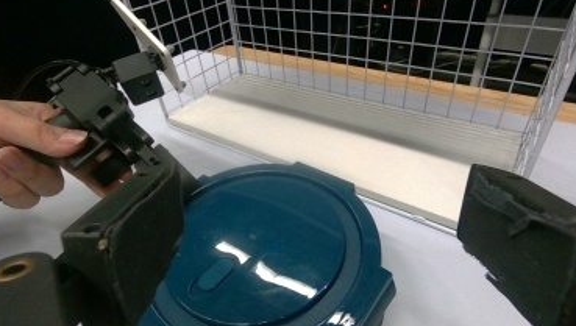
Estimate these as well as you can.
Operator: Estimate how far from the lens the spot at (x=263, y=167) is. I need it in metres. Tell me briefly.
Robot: Around 0.254 metres.
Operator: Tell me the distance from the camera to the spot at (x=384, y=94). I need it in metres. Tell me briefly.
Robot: Looks like 0.461 metres.
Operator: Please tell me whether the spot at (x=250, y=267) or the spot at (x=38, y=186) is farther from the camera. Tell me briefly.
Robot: The spot at (x=38, y=186) sits farther back.
